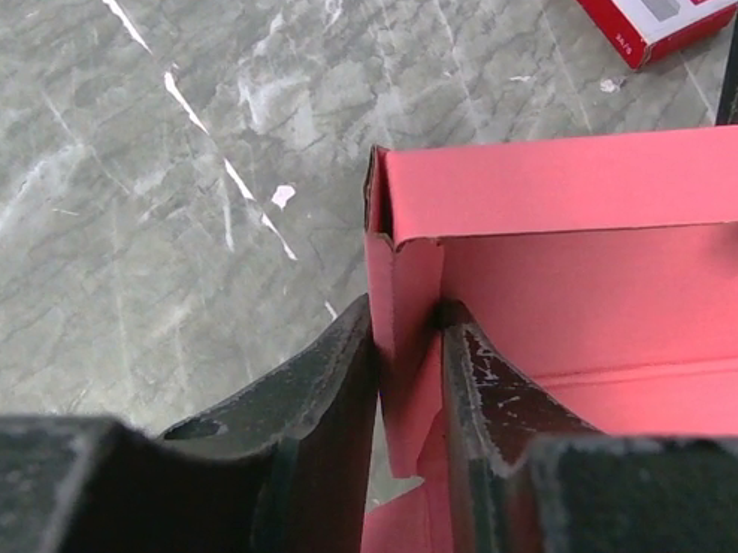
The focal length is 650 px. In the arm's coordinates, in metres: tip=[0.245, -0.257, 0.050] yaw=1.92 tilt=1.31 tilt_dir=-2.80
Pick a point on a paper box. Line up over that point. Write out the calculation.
Paper box: at (613, 289)
Going straight down, the gripper lands at: (411, 308)
Gap right in the picture ≈ 0.049 m
Gap up in the picture ≈ 0.007 m
Picture right, in the arm's axes = (cos(yaw), sin(yaw)) = (cos(1.92), sin(1.92)) = (-0.342, 0.940)
Picture up, in the arm's axes = (-sin(yaw), cos(yaw)) = (-0.940, -0.342)
Move = gap right · picture right + gap up · picture up = 0.049 · (-0.342, 0.940) + 0.007 · (-0.940, -0.342) = (-0.023, 0.044) m
Goal = tip + move = (0.245, -0.257) + (-0.023, 0.044) = (0.222, -0.213) m
Distance to move = √((-0.023)² + 0.044²) = 0.050 m
Lined up already (within 0.02 m)? 0.050 ≥ 0.02, so no
